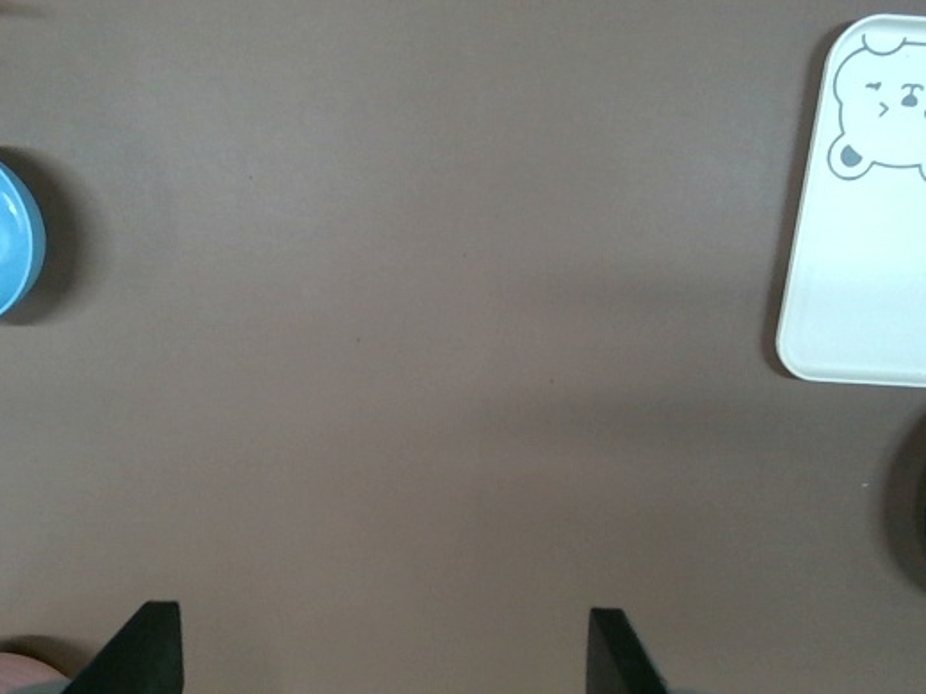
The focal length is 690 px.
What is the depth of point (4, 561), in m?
0.58
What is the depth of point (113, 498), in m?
0.57
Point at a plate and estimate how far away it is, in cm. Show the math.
Position in the image: (891, 282)
Endpoints: (886, 15), (886, 384)
Apparent size = 384 - 15 = 369 px
Physical size ≈ 27.3 cm
Distance = focal length × physical size / apparent size = 690 × 27.3 / 369 = 51.0 cm
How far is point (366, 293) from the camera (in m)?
0.53
